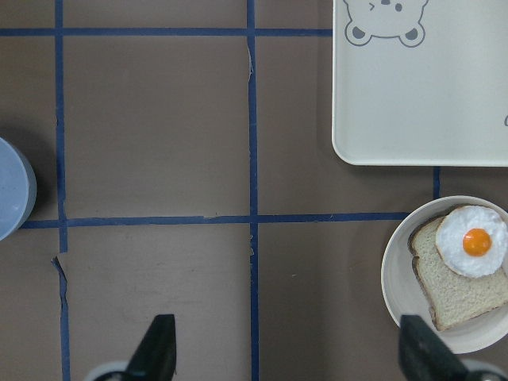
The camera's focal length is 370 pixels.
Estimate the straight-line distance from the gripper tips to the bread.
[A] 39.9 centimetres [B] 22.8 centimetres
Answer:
A
